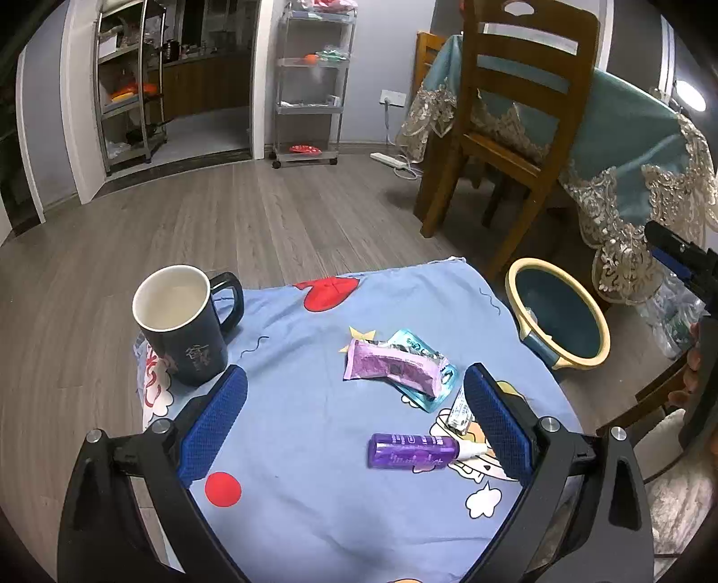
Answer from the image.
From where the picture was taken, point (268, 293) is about 356 millimetres away.
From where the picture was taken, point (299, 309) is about 355 millimetres away.
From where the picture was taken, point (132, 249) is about 743 millimetres away.
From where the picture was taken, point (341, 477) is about 226 millimetres away.
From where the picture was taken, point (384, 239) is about 925 millimetres away.
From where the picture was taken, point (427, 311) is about 392 millimetres away.
